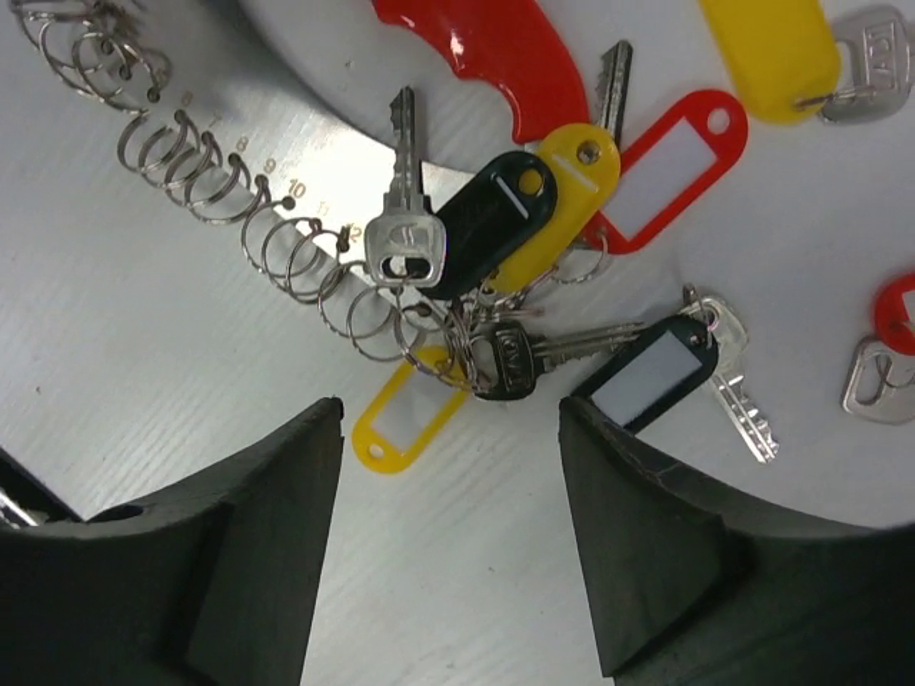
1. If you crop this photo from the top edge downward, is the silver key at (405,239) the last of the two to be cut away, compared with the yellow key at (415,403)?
no
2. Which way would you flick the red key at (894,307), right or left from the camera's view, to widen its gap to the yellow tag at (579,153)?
right
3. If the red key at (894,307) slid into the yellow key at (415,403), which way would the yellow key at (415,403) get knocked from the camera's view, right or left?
left
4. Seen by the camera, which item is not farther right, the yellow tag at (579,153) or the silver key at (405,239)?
the silver key
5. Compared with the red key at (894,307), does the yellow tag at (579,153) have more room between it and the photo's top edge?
no
